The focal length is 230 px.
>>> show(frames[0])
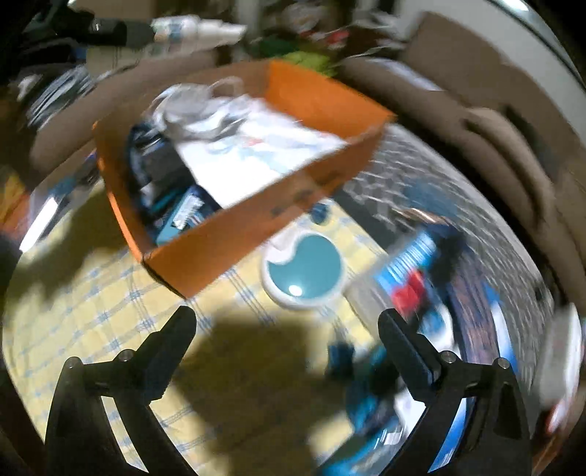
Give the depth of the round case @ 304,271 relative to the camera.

Around 20cm.

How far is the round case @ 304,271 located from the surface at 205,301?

Around 9cm.

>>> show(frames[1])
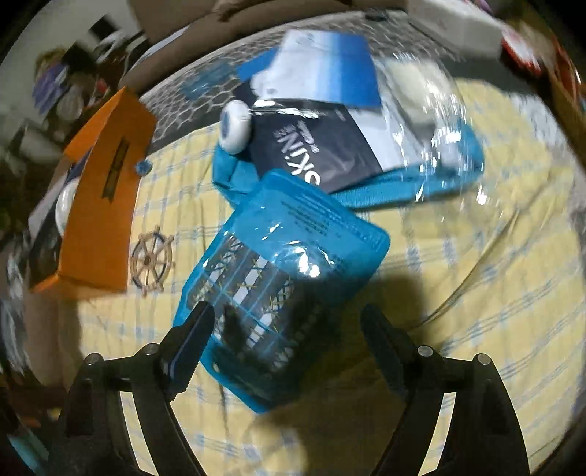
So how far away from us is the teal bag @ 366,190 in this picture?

Around 14cm.

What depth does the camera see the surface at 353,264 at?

Around 12cm.

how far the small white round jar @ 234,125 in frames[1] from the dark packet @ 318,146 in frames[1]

Around 7cm.

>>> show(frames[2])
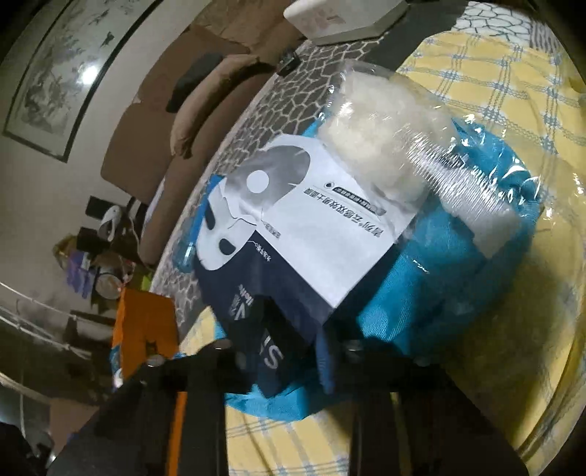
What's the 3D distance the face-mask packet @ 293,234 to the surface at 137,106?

Around 160cm.

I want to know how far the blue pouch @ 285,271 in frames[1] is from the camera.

Around 13cm.

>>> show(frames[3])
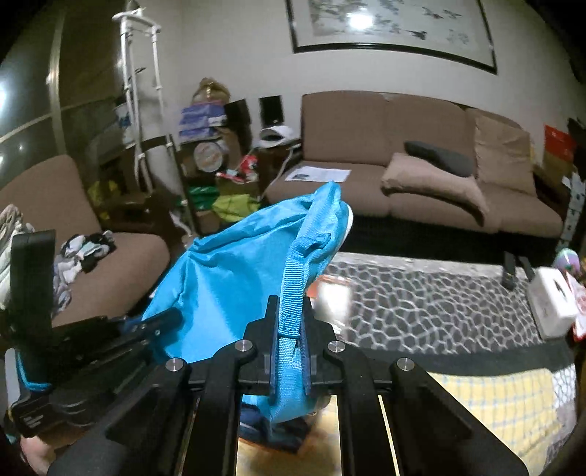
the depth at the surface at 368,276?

Around 51cm.

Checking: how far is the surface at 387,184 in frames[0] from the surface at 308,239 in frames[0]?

Around 17cm.

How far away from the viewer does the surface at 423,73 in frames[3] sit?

Around 106cm.

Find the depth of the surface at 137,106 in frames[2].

Around 102cm.

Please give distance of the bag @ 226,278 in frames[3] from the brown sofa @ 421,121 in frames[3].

Around 155cm.

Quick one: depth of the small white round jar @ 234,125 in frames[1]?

Around 16cm.

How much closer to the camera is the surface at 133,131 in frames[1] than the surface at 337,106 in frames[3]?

107cm.

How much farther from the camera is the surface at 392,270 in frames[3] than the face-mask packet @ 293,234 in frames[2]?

40cm.

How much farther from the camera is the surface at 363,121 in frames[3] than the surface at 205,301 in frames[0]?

109cm.

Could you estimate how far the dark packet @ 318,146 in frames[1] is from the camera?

Around 15cm.

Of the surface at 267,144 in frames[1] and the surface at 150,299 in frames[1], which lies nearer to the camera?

The surface at 267,144 in frames[1].

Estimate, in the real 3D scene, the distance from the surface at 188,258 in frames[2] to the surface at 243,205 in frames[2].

Around 22cm.

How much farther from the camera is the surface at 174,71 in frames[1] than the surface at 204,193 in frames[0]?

47cm.

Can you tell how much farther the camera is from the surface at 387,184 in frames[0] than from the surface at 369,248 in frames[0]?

Around 6cm.

